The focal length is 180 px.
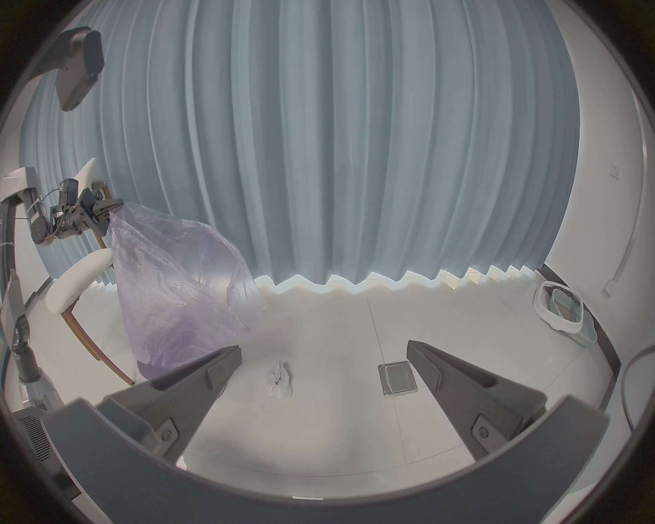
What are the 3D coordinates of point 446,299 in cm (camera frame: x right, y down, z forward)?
(57.9, 17.4, 73.4)

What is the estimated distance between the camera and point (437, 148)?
484 mm

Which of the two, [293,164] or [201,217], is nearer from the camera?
[293,164]

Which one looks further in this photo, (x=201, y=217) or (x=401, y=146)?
(x=201, y=217)

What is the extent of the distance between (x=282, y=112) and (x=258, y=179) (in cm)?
25.0

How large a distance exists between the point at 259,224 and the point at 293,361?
53.1 centimetres

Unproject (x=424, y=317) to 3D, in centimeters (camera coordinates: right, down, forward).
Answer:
(41.4, 23.1, 66.1)

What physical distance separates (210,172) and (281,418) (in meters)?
0.833

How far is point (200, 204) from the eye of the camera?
0.641 metres

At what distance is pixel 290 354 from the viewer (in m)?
0.564

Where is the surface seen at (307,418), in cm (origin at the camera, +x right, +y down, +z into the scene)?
(-5.3, 44.0, 39.4)

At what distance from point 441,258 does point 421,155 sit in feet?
1.523

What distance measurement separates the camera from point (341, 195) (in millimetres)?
630

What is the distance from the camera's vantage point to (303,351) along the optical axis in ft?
1.885

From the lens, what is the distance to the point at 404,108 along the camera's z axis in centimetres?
43.2

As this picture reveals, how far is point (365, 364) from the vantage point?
52.9 cm

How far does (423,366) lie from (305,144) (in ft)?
2.046

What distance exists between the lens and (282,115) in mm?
485

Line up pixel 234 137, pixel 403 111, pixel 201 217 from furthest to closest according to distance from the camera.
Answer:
pixel 201 217 > pixel 234 137 > pixel 403 111

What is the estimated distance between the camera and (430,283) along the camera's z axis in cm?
82.8

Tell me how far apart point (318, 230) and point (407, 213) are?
0.352 metres

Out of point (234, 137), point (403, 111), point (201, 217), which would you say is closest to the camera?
point (403, 111)
